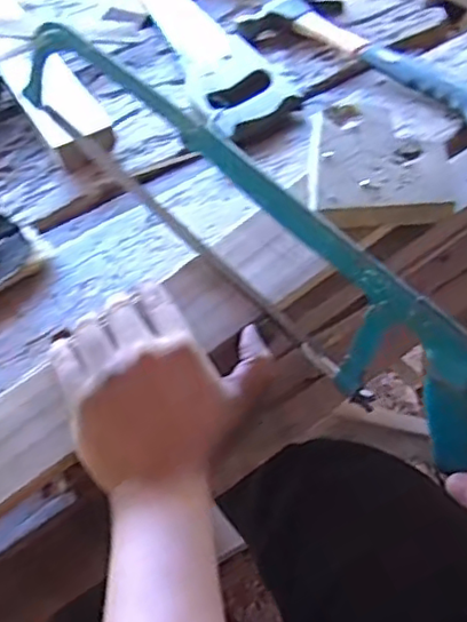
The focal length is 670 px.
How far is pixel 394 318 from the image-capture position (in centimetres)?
39.3

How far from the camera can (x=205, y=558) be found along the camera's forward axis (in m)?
0.378

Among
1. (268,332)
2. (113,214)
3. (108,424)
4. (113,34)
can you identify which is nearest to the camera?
(108,424)

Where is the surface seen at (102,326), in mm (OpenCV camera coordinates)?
(-85, 9, 447)

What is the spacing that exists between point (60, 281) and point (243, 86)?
0.271 metres

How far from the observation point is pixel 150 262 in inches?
21.59

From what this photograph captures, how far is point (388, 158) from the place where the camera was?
51.4 cm

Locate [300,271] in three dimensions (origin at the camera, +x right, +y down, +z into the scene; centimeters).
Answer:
(5.0, -3.0, 49.7)

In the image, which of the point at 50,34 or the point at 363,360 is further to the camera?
the point at 50,34

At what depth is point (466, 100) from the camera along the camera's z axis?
0.590m

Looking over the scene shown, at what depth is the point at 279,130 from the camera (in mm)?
683

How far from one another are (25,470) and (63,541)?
7.0 cm

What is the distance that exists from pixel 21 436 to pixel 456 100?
1.517 ft

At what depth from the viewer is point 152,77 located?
727mm

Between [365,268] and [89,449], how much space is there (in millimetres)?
196

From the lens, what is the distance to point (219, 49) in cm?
70.4

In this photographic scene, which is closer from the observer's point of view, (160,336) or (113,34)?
(160,336)

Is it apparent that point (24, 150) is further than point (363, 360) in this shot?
Yes

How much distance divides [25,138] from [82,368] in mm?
340

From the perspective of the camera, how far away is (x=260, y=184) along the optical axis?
0.424 metres

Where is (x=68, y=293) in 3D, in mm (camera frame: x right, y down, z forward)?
(-129, -15, 538)

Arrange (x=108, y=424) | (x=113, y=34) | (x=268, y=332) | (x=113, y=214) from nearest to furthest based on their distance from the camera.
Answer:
1. (x=108, y=424)
2. (x=268, y=332)
3. (x=113, y=214)
4. (x=113, y=34)

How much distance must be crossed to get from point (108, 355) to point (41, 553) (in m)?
0.147
